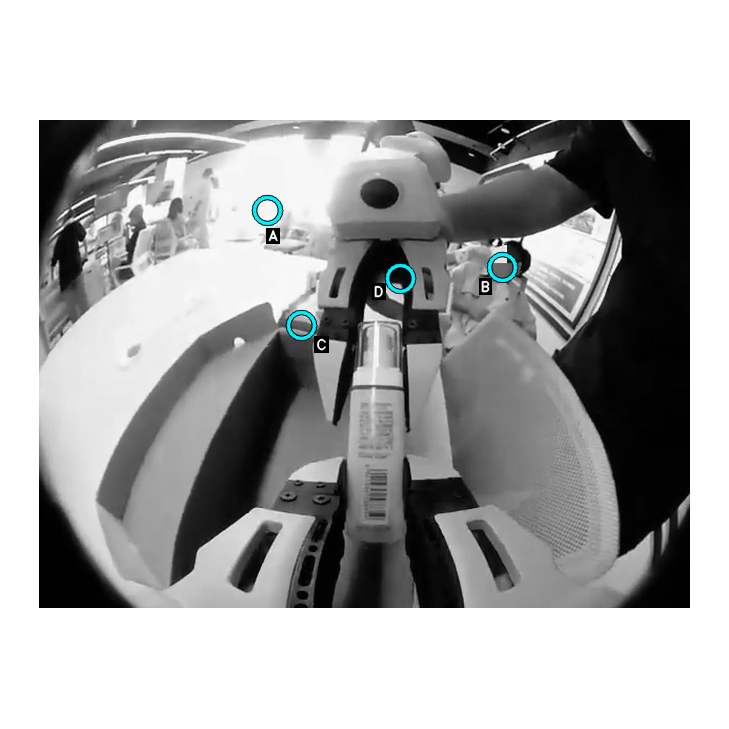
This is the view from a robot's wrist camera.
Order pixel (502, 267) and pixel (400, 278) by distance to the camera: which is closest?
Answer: Pixel (400, 278).
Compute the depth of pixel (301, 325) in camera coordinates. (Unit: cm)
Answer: 36.6 cm.
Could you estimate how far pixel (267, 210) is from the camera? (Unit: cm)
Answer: 206.4 cm.
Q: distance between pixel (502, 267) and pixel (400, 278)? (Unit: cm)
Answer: 122.5 cm.
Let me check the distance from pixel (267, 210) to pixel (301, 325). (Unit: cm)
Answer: 273.4 cm.
